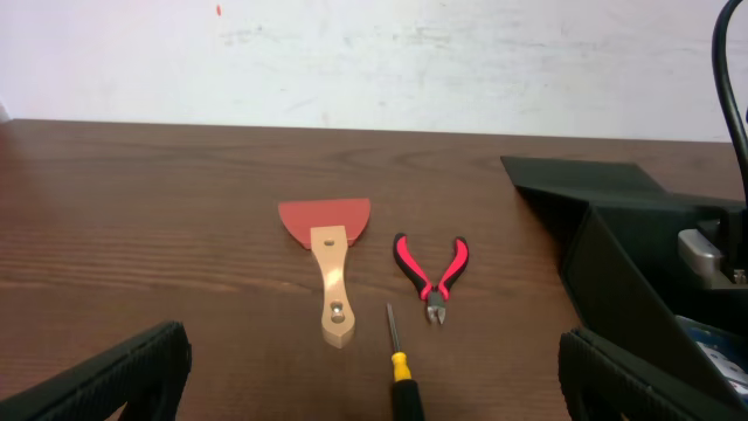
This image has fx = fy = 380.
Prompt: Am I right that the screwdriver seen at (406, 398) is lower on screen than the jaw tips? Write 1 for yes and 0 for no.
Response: 1

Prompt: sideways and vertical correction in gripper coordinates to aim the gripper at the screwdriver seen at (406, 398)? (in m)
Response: Right 0.019 m and down 0.139 m

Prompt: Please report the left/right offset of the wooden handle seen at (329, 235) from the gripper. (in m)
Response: Left 0.046 m

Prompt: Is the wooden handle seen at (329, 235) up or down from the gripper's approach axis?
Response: Down

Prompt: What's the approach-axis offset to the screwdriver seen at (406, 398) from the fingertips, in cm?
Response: 9.2 cm

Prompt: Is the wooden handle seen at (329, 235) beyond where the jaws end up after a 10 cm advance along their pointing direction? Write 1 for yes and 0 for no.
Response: 1

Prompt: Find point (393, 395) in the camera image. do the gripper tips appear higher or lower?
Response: Higher

